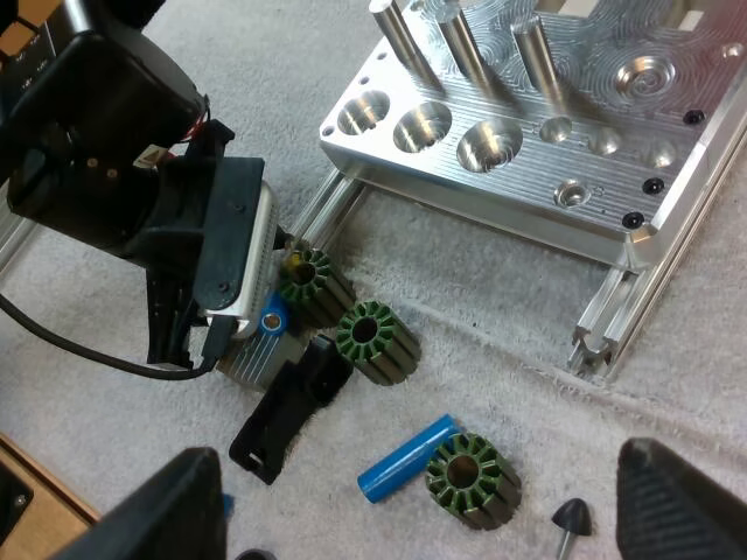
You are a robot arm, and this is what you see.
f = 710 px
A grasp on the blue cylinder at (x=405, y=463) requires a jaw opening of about 16 mm.
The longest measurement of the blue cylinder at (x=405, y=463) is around 63 mm.
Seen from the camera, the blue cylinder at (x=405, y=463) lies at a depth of 388 mm.
